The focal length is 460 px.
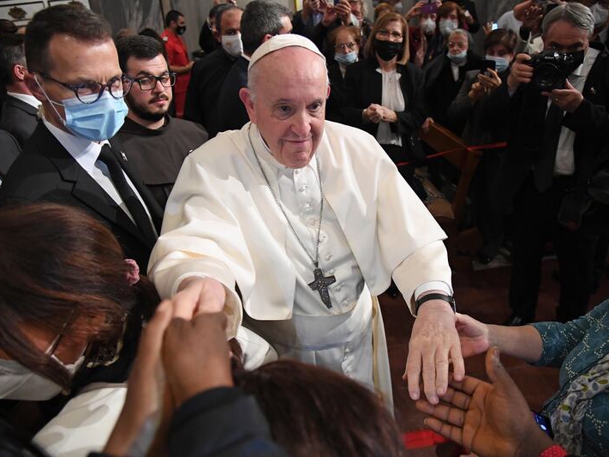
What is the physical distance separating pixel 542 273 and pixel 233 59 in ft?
11.6

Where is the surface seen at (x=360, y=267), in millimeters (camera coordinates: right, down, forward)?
(237, 168, 1946)

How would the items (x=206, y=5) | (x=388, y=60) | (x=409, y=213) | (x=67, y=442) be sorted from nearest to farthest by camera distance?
1. (x=67, y=442)
2. (x=409, y=213)
3. (x=388, y=60)
4. (x=206, y=5)

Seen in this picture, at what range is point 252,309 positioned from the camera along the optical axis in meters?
1.78

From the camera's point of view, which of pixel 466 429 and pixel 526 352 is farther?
pixel 526 352

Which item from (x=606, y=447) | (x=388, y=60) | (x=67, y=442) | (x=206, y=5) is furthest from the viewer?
(x=206, y=5)

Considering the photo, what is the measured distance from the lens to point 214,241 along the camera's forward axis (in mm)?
1643

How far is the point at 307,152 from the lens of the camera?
5.75ft

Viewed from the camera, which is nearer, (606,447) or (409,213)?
(606,447)

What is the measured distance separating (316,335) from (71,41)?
5.23 ft

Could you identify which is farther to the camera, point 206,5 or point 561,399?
point 206,5

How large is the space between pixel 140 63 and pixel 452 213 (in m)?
3.00

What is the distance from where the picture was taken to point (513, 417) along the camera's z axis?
1.38 meters

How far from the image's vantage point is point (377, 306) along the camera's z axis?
88.3 inches

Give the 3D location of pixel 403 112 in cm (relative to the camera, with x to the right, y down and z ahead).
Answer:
(86, -100, 393)

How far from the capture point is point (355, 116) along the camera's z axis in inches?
153

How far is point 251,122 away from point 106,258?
92 centimetres

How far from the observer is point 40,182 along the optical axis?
1770mm

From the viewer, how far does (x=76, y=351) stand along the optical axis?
1266mm

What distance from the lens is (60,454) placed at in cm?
109

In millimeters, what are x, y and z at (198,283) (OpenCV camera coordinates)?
(-300, 155, 1293)

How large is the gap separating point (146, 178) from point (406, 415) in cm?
216

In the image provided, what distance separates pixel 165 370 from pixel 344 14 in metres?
5.27
